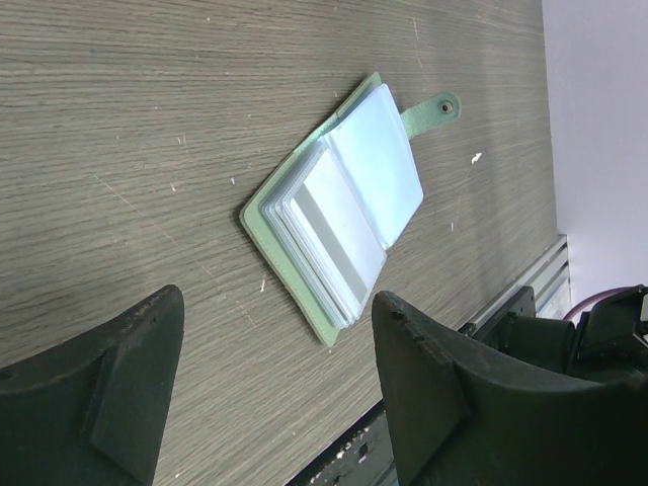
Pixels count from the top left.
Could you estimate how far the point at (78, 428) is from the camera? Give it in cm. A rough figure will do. 7 centimeters
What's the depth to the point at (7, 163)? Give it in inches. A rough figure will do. 6 inches
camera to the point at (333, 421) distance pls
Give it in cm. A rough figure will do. 28 centimeters
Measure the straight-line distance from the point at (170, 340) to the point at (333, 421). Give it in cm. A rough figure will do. 18 centimeters
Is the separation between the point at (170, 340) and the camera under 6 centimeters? no
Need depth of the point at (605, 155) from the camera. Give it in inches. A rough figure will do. 26 inches
